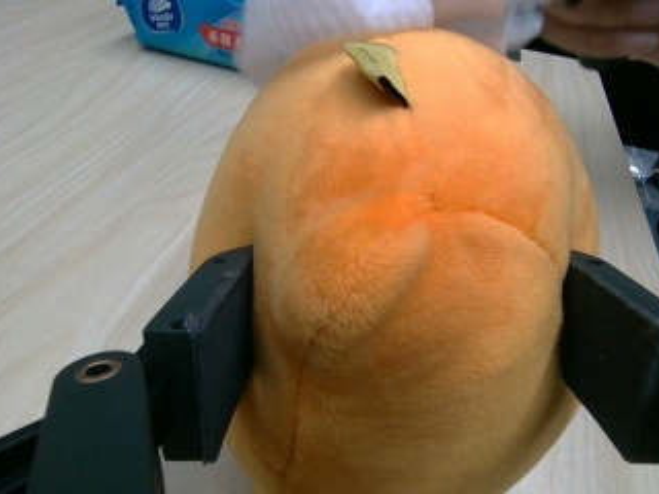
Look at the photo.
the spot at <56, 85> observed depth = 30.6 centimeters
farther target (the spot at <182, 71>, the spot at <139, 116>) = The spot at <182, 71>
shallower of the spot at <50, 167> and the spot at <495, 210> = The spot at <495, 210>
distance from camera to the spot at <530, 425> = 7.6 centimeters
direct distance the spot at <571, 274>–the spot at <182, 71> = 32.5 centimeters
